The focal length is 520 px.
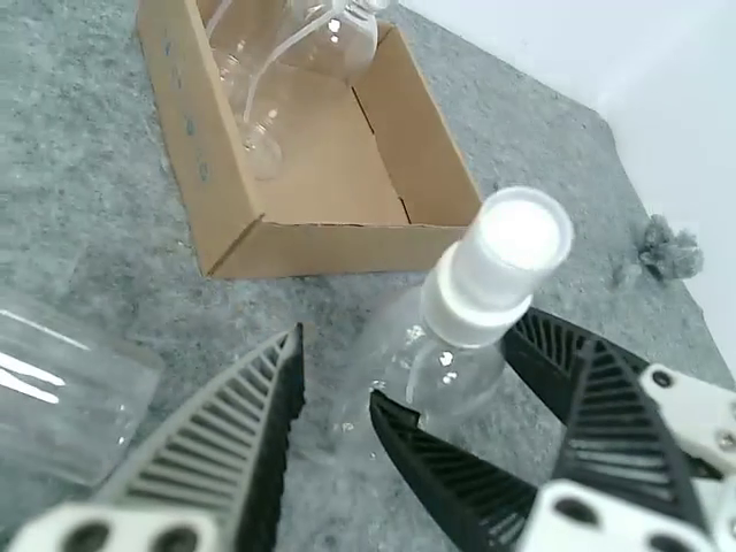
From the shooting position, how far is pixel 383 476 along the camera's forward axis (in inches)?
10.39

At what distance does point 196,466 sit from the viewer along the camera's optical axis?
8.7cm

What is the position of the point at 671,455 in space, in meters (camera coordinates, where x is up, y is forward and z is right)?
(-0.029, 0.087, 0.051)

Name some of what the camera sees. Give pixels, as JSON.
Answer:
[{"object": "bare clear bottle", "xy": [58, 390]}]

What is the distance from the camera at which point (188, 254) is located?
26.4 cm

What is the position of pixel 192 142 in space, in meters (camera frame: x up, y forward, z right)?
(0.072, 0.266, -0.088)

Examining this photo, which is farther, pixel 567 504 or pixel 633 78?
pixel 633 78

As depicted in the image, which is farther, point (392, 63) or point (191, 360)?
point (392, 63)

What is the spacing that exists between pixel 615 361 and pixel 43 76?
29.6 cm

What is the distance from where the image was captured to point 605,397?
0.335 feet

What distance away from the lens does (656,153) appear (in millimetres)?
752

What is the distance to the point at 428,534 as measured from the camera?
264 mm

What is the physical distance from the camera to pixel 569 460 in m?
0.09

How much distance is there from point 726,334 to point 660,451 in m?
0.68

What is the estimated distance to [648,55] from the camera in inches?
29.32

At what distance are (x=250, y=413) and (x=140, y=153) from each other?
8.72 inches

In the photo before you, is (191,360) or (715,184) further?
(715,184)

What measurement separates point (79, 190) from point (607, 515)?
0.26 m
